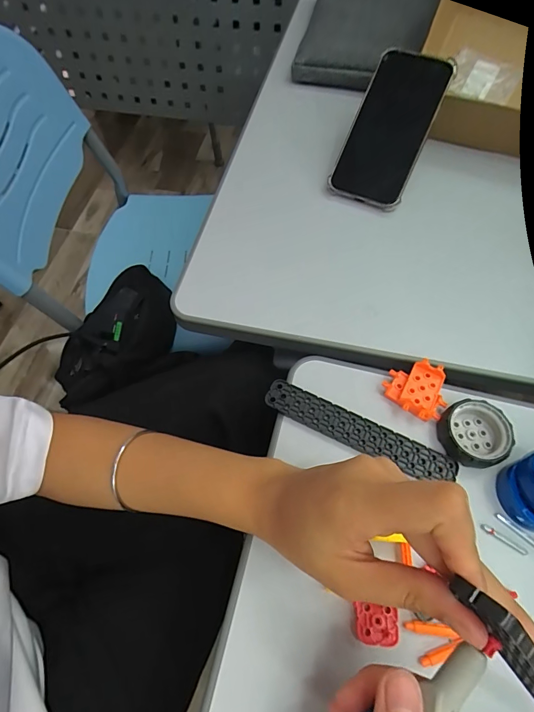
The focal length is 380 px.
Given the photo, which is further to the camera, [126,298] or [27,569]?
[126,298]

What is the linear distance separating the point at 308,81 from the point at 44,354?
3.025 feet

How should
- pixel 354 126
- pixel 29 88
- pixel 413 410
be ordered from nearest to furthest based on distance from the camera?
pixel 413 410 → pixel 354 126 → pixel 29 88

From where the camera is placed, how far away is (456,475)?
27.5 centimetres

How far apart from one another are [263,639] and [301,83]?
619 millimetres

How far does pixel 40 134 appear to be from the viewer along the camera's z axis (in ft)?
2.069

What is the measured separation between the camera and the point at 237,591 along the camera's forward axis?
24.6cm

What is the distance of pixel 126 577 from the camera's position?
365 mm

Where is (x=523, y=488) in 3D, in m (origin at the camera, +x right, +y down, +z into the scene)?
(0.177, 0.091, 0.260)

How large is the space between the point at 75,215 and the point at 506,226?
1.357 meters

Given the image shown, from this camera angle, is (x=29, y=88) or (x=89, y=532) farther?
(x=29, y=88)

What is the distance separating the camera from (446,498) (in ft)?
0.467

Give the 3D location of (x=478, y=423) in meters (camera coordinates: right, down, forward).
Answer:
(0.164, 0.053, 0.293)

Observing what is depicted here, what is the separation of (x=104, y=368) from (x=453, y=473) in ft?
1.581

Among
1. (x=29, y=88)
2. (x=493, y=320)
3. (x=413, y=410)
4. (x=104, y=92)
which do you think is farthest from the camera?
(x=104, y=92)

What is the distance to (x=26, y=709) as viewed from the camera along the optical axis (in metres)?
0.281

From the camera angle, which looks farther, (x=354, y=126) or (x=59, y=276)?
(x=59, y=276)

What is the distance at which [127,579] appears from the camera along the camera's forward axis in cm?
36.5

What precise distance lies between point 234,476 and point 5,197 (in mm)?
570

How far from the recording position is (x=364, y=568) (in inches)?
7.01

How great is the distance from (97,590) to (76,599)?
0.065 feet

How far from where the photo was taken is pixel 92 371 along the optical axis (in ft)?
1.847

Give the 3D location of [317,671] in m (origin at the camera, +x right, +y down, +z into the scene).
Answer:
(0.030, 0.189, 0.227)
